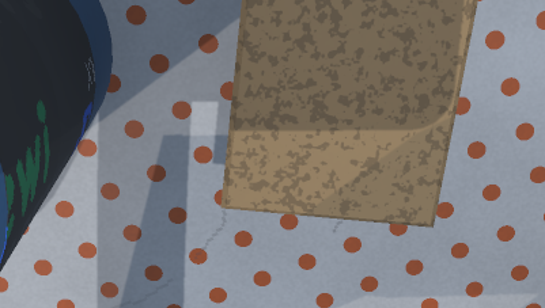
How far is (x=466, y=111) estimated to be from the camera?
137mm

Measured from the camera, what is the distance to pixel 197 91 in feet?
0.441

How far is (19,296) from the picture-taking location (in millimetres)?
149

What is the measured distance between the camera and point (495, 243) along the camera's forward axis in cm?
14.7

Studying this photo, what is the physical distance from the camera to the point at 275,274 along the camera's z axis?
0.487 feet

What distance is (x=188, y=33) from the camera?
13.1cm

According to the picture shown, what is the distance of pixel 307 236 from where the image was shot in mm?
146
